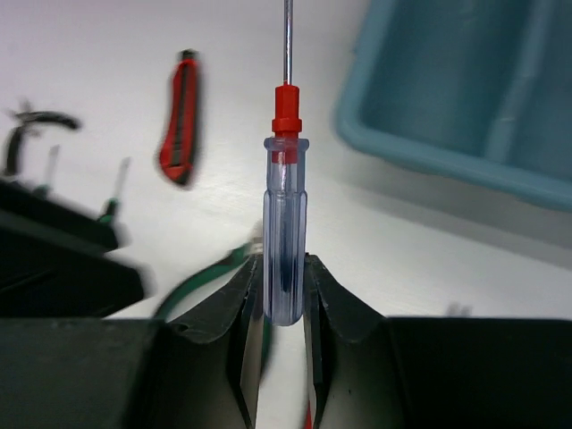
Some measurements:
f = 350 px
The photo places the spot at pixel (524,209) at a depth of 328 mm.
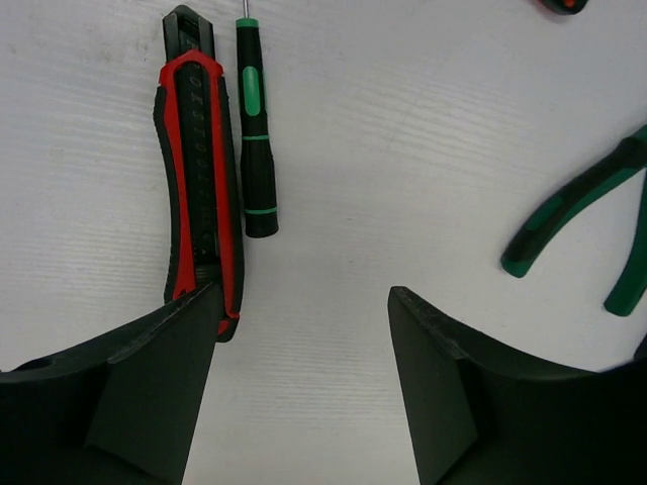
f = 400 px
The photo places the spot at pixel (280,78) at a depth of 186 mm.
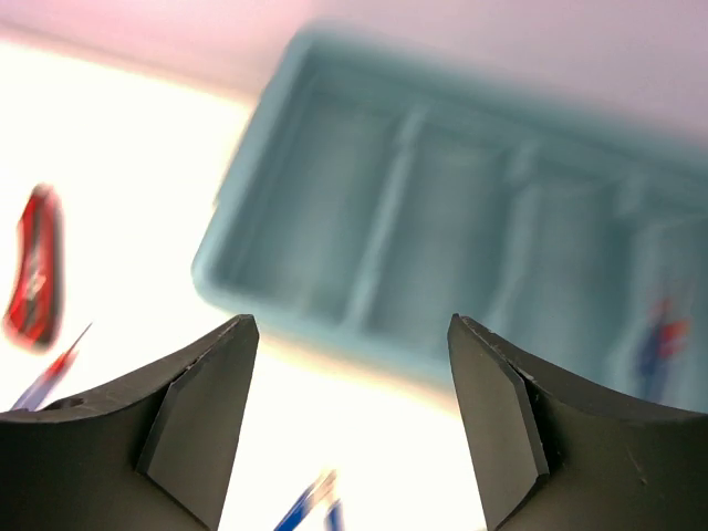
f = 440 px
The photo places the spot at pixel (581,474) at a depth of 62 mm.
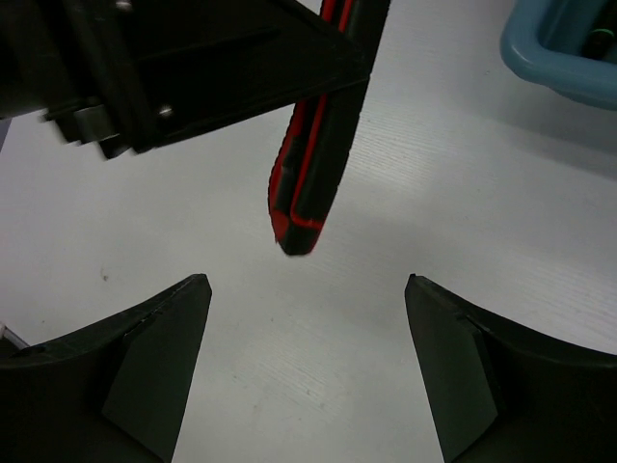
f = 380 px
The photo places the spot at pixel (588,153) at a depth of 295 mm.
